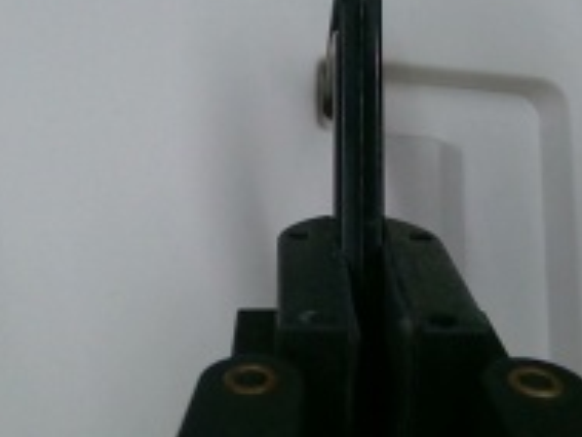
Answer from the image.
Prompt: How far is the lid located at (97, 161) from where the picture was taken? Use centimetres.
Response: Its depth is about 12 centimetres.

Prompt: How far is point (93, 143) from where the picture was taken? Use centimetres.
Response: Its depth is about 12 centimetres.

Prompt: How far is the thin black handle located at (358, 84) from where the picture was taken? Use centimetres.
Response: Its depth is about 10 centimetres.

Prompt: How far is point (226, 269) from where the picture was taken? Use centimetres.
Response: Its depth is about 12 centimetres.

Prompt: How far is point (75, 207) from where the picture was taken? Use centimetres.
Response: Its depth is about 12 centimetres.

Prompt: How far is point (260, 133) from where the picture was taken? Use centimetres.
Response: Its depth is about 13 centimetres.

